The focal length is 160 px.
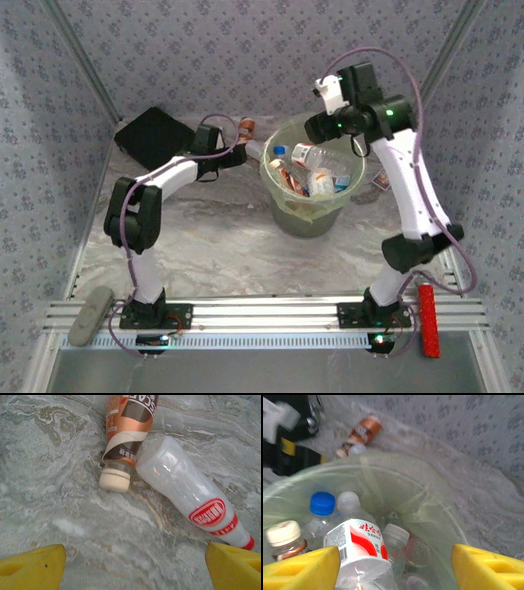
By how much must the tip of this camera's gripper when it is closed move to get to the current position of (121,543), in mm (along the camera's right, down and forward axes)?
(-14, 23, 89)

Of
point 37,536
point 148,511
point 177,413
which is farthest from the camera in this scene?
point 177,413

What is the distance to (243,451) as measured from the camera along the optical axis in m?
0.316

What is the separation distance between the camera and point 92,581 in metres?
0.162

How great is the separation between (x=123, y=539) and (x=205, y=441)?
0.719 feet

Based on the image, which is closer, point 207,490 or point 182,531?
point 207,490

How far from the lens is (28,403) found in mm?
173

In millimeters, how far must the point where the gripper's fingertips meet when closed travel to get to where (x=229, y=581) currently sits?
48

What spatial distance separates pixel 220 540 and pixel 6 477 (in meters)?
0.285

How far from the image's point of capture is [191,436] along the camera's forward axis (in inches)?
10.41

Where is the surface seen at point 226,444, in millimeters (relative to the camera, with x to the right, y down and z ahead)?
(178, -92, 299)

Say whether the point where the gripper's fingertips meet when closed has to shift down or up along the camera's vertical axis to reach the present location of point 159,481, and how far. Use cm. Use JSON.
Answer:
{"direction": "up", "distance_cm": 4.7}

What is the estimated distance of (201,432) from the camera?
27.7 centimetres

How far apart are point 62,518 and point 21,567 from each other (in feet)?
0.316

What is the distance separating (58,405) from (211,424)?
257mm

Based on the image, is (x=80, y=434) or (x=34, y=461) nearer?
(x=34, y=461)

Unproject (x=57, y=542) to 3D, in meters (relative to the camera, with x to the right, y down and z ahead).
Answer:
(-0.074, 0.049, 0.157)

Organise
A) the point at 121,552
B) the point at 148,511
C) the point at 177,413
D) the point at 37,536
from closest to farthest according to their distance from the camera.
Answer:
the point at 37,536 < the point at 121,552 < the point at 148,511 < the point at 177,413

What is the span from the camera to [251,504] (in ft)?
0.952

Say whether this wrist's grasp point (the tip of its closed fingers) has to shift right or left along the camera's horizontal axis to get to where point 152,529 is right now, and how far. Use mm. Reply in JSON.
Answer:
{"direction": "right", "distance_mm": 24}

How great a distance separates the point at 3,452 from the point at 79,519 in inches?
3.88

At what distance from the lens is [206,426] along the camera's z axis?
287mm

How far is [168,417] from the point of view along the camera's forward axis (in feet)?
0.832

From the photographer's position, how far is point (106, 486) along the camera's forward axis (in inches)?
6.62

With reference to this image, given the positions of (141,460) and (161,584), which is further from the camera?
(161,584)

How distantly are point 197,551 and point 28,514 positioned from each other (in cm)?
21.1

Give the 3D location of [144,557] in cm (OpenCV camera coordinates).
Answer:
(1.5, 7.7, 18.9)
